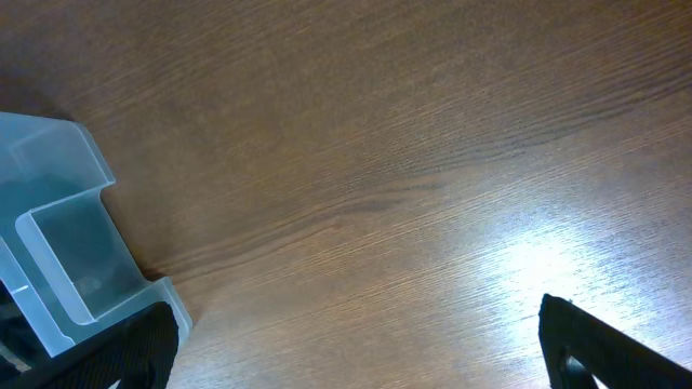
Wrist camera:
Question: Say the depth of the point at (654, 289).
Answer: Around 319 millimeters.

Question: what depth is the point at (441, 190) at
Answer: Around 314 millimeters.

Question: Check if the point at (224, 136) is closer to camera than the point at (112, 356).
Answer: No.

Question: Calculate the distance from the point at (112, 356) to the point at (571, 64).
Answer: Around 350 millimeters.

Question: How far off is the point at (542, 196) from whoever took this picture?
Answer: Around 309 millimeters.

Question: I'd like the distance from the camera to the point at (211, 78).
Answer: Around 308 millimeters.

